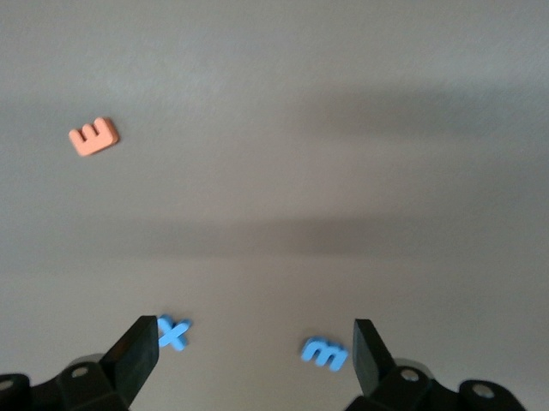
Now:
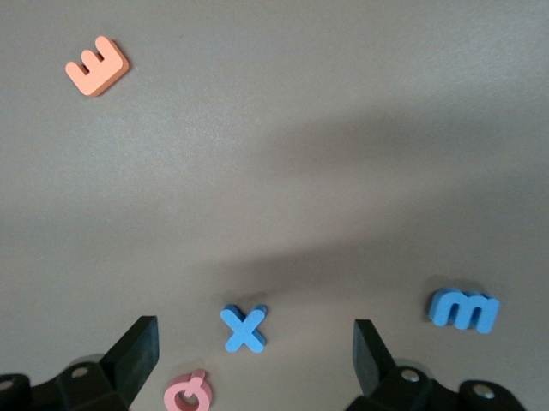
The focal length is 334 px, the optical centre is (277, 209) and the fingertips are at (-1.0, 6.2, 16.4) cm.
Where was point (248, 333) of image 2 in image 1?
[174, 337]
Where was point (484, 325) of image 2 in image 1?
[334, 366]
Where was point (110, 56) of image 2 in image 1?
[104, 133]
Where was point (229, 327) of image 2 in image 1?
[162, 330]
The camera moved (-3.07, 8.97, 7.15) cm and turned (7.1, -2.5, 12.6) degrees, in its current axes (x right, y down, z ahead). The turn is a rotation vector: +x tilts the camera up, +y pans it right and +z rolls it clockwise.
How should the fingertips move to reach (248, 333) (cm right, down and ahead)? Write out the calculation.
In image 1: (174, 337)
Lens distortion: small
With the camera's turn undone = (174, 337) rotated by (-7.1, 2.5, -12.6) degrees = (220, 404)
Shift in y = 404 - 333 = 71 px
Pixels from centre = 404 - 209 = 195 px
Depth = (focal length × move down - pixels from centre × move ahead) / shift = (334 × 8.97 - 195 × 7.15) / 71 = (2995.98 - 1394.25) / 71 = 1601.73 / 71 = 22.6 cm
Right of the camera = (x - centre x) × depth / focal length = (248 - 277) × 22.6 / 334 = -2.0 cm
Down from the camera = (y - centre y) × depth / focal length = (333 - 209) × 22.6 / 334 = 8.4 cm
From the fingertips = (right, down, depth) - fingertips = (-2.0, 8.4, 22.6) - (-1.0, 6.2, 16.4) = (-1.0, 2.2, 6.2) cm
Would the fingertips close on that exact spot? no
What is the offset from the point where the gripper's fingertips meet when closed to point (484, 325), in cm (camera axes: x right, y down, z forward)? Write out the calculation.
In image 1: (334, 366)
Lens distortion: small
With the camera's turn undone = (334, 366) rotated by (-7.1, 2.5, -12.6) degrees = (394, 402)
Shift in x = 394 - 484 = -90 px
Pixels from centre = 394 - 277 = 117 px
Depth = (focal length × move right - pixels from centre × move ahead) / shift = (334 × (-3.07) - 117 × 7.15) / (-90) = (-1025.38 - 836.55) / (-90) = -1861.93 / (-90) = 20.7 cm
Right of the camera ≈ 13.0 cm
Down from the camera ≈ 7.4 cm
From the fingertips = (right, down, depth) - fingertips = (13.0, 7.4, 20.7) - (-1.0, 6.2, 16.4) = (14.0, 1.2, 4.3) cm
Would the fingertips close on that exact spot? no
